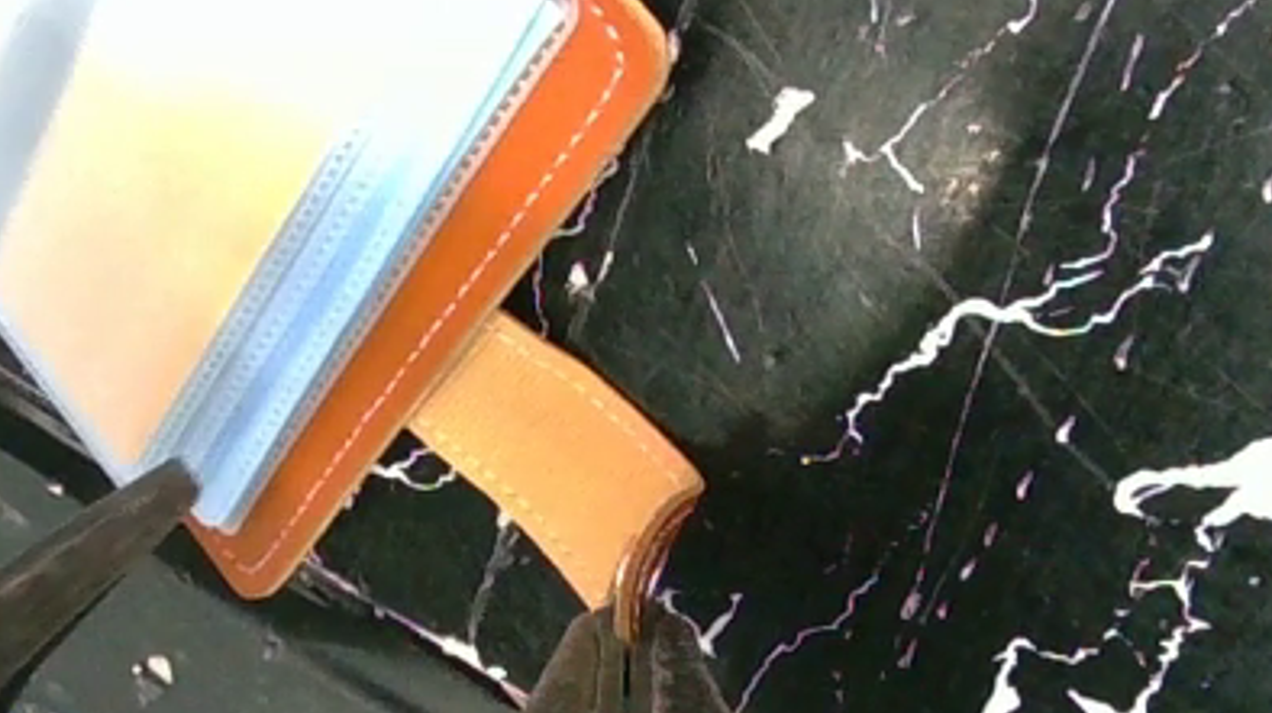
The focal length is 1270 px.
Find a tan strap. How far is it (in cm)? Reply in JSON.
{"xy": [524, 417], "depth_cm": 15.6}
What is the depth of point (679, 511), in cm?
15.6
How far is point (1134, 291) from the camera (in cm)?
12.6
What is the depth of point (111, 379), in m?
0.17
